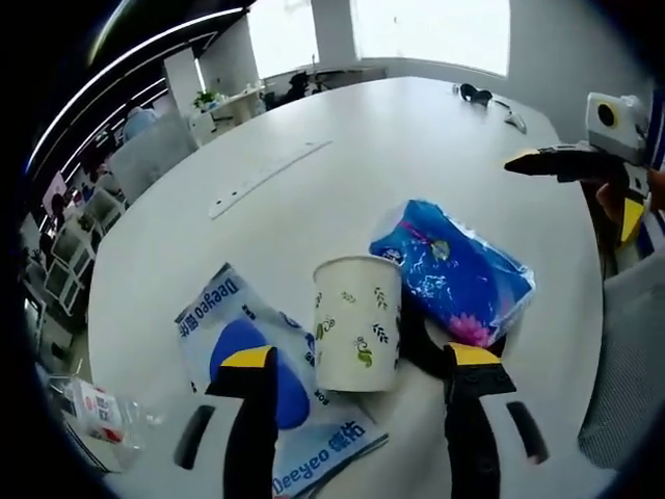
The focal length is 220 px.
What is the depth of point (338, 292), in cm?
12.9
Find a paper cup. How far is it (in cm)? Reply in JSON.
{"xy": [358, 288], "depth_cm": 12.8}
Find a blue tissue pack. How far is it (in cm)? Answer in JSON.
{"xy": [474, 288], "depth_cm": 15.5}
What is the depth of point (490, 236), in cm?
22.9
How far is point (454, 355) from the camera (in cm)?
9.3
